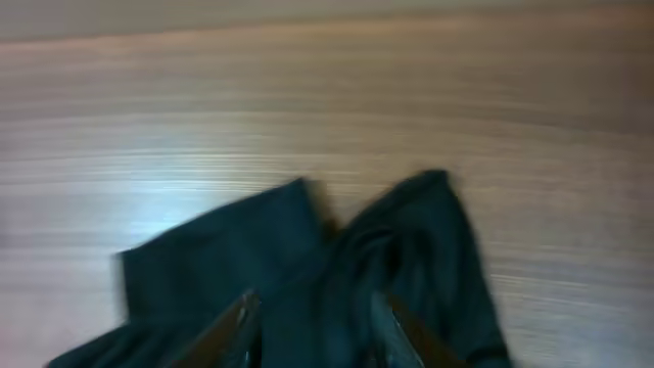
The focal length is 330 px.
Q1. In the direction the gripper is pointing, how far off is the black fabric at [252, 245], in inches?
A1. 6.7 inches

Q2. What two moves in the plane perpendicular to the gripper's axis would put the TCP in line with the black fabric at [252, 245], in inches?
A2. left 2.5 inches / down 3.9 inches

